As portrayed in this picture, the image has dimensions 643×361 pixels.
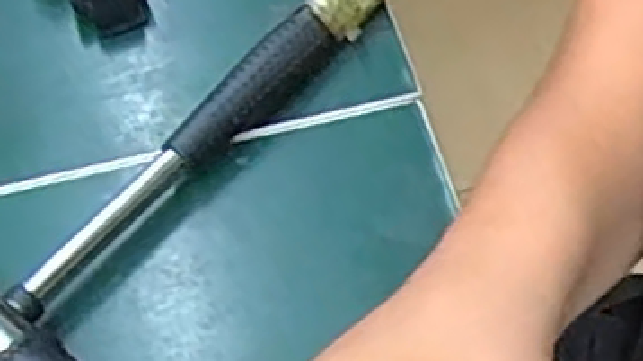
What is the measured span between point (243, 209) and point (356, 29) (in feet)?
0.322

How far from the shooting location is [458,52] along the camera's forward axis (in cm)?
135.5

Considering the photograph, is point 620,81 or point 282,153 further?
point 282,153

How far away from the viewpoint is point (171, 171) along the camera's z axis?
432 millimetres

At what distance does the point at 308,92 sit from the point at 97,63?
0.105 m

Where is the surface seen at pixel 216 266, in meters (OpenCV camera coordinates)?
(-0.042, 0.034, 0.424)

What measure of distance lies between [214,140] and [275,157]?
2.9cm

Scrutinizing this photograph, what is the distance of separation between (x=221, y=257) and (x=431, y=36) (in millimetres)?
971

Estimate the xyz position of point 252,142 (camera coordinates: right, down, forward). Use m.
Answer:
(-0.030, -0.016, 0.453)

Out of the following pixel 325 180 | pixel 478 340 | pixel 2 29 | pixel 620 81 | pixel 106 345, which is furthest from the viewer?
pixel 2 29

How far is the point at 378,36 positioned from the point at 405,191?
0.264 ft

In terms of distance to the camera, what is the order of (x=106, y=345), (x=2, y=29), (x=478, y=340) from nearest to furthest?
(x=478, y=340) → (x=106, y=345) → (x=2, y=29)

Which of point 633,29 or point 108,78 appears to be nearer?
point 633,29

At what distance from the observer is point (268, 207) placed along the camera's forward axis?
441mm

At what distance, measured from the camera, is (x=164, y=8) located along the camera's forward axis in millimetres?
500

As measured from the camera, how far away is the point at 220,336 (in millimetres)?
406

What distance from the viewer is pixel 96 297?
1.376 feet

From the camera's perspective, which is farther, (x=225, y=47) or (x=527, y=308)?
(x=225, y=47)

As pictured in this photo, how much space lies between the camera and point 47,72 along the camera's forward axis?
1.567 ft

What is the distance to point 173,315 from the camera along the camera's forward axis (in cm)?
41.2

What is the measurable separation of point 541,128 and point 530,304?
7.3 cm

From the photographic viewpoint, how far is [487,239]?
0.308m

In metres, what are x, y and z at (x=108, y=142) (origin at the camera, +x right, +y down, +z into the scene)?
(-0.092, -0.016, 0.459)
